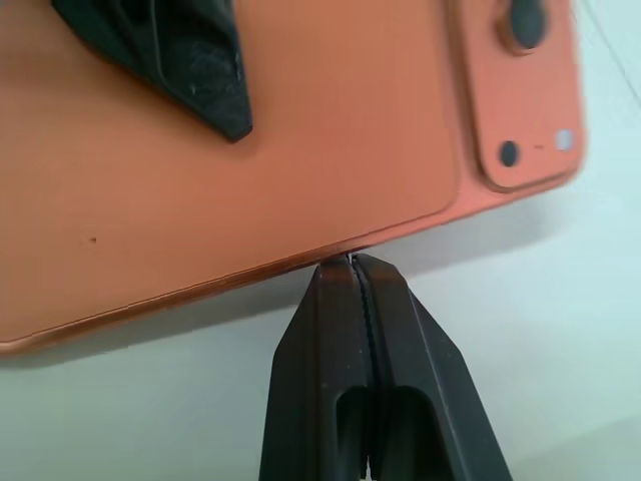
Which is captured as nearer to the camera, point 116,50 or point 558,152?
point 116,50

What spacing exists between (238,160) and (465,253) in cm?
7.8

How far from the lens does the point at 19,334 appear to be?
8.0 centimetres

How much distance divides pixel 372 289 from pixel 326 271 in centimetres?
1.0

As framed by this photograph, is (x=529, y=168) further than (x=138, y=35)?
Yes

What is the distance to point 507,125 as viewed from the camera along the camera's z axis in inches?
4.14

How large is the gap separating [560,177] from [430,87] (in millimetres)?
46

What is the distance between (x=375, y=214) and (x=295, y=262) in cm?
2.3

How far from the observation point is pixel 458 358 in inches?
2.53

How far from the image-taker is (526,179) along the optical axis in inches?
4.23

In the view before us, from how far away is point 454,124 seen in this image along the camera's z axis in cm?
10.4

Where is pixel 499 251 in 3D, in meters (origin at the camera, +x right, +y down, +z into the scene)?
(0.061, 0.004, 0.131)

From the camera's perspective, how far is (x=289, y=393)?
59 millimetres

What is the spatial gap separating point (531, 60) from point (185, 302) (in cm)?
10.9

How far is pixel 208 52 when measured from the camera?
7.7 cm

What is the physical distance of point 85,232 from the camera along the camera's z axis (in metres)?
0.081

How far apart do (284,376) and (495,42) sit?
0.326 feet

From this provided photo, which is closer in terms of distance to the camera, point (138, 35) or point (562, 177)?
point (138, 35)

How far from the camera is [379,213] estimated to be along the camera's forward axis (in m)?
0.097

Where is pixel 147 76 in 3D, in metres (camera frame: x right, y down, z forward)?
(-0.033, -0.032, 0.076)

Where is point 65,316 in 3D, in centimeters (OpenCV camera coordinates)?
(-5.1, 1.6, 8.1)
